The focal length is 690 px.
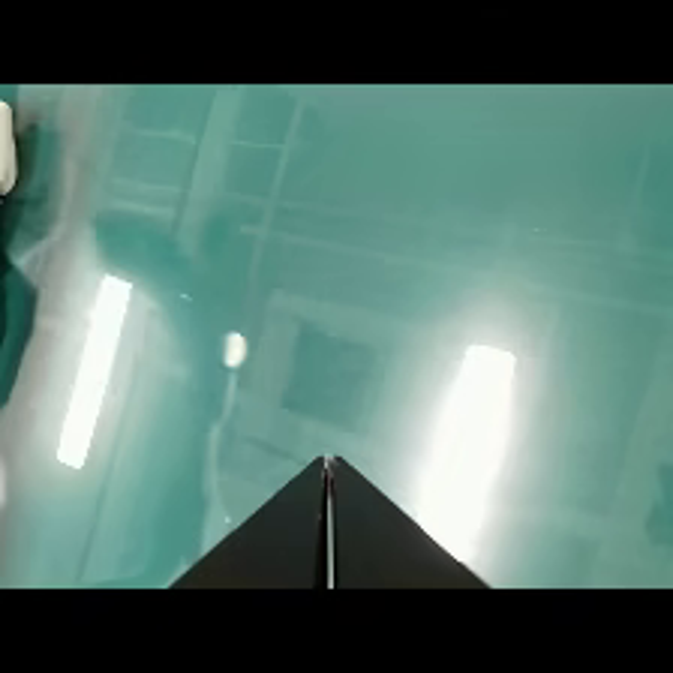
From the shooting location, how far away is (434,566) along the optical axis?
109 mm

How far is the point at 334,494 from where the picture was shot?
0.143 metres

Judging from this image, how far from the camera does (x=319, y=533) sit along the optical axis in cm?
13.8

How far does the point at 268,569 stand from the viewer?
109mm

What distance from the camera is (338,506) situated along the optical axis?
0.137 meters

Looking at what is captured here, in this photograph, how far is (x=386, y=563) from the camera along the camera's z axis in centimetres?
11.0

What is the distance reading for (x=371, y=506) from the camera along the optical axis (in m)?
0.134

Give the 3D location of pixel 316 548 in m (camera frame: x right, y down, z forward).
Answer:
(0.005, 0.034, 0.135)

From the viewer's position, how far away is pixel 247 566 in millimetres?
110

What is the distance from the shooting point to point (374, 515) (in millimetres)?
130
